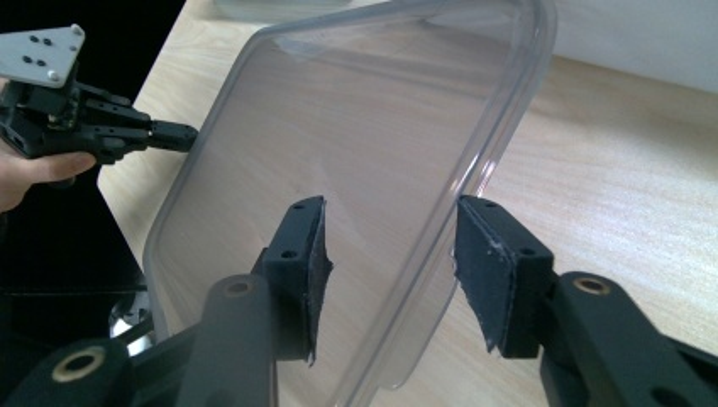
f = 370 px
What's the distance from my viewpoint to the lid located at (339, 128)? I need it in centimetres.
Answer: 24.5 cm.
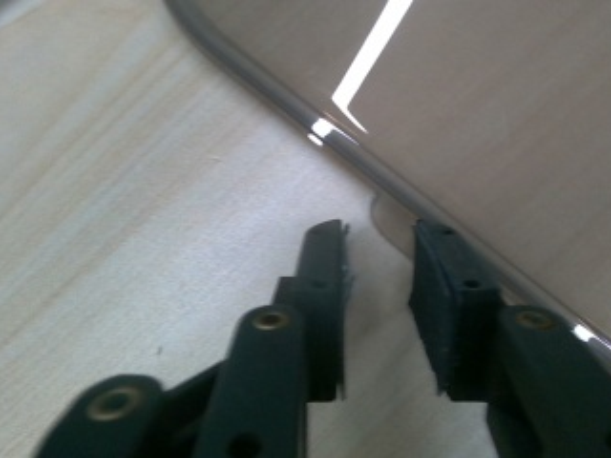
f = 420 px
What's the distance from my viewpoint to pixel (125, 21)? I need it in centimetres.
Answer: 12.6 cm.
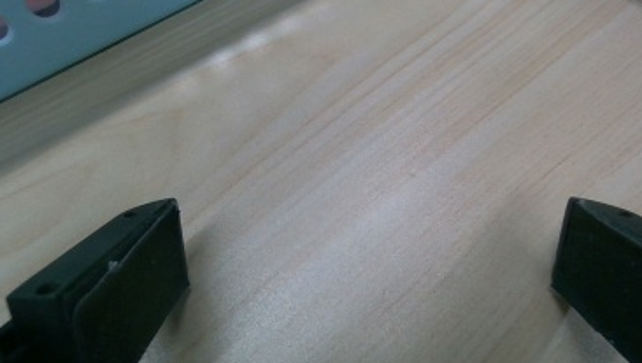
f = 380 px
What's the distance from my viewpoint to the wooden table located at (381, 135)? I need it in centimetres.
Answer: 11.6 cm.
